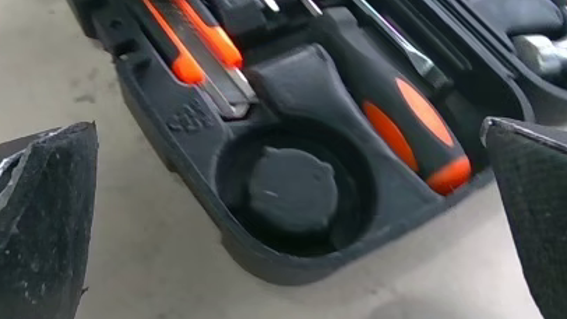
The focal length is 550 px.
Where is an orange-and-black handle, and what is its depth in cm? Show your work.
Pixel: (398, 112)
Edges: (315, 18), (462, 183)
Span in pixels = sqrt((462 - 315)**2 + (183 - 18)**2) = 221 px
True span ~ 9.2 cm
Distance from the camera = focal length * true span / span in pixels = 550 * 9.2 / 221 = 22.9 cm
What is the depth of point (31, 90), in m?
0.24
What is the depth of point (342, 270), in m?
0.21
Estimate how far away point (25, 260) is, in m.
0.07
